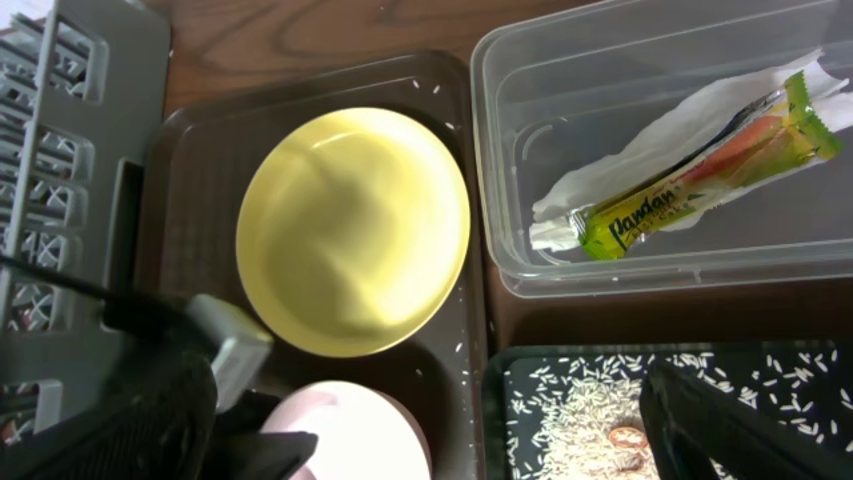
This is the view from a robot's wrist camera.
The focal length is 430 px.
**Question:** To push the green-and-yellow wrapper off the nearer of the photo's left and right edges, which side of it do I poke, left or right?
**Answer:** left

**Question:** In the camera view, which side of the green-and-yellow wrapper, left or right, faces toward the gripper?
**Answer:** left

